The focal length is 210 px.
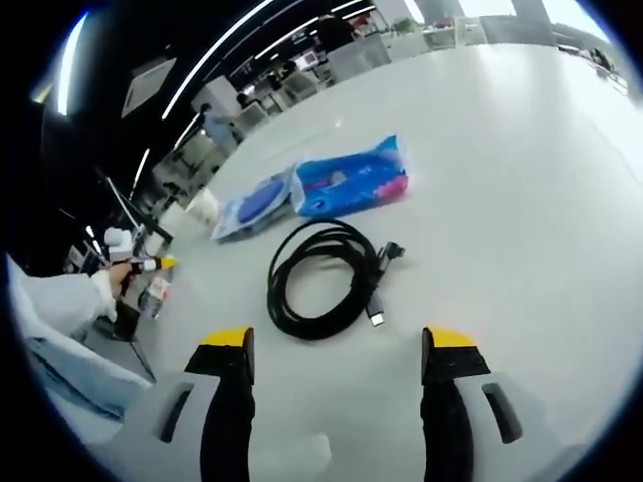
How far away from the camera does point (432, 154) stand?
0.21 metres

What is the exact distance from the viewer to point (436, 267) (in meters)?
0.14

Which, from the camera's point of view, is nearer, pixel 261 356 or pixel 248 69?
pixel 261 356

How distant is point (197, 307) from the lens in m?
0.28

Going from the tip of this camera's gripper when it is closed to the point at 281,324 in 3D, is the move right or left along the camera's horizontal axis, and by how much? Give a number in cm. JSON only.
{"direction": "left", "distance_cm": 5.5}

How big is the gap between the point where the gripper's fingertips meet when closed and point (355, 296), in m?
0.02

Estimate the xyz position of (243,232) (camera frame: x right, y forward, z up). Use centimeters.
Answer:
(-14.7, 32.7, 0.5)

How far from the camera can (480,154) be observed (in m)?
0.17

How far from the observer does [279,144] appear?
0.55 m

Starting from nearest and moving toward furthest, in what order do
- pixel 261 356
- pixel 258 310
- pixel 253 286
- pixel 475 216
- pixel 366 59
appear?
1. pixel 475 216
2. pixel 261 356
3. pixel 258 310
4. pixel 253 286
5. pixel 366 59

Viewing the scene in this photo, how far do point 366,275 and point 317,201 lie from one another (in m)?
0.13

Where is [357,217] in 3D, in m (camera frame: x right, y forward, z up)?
(0.024, 0.213, 0.018)

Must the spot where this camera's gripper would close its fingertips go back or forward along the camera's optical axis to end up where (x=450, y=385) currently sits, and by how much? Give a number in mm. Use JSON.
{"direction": "back", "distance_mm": 74}

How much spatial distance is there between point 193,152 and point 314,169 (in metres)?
5.10

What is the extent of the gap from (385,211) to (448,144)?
121 millimetres

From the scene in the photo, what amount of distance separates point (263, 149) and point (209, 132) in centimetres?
345.8

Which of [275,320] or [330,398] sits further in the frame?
[275,320]

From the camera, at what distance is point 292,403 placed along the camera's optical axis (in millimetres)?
125

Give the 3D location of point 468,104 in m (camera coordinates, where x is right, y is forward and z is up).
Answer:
(0.209, 0.233, 0.202)

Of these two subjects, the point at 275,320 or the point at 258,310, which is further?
the point at 258,310

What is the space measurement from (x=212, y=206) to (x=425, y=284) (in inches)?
15.61

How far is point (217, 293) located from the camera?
26.6 centimetres

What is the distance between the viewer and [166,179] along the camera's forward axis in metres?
3.76

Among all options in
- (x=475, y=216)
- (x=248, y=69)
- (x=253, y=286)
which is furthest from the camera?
(x=248, y=69)

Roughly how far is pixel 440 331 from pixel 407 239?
9.0cm

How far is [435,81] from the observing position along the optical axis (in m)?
0.34

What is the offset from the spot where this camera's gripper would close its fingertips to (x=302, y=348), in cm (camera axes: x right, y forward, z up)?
(-3.6, 2.5, -3.6)
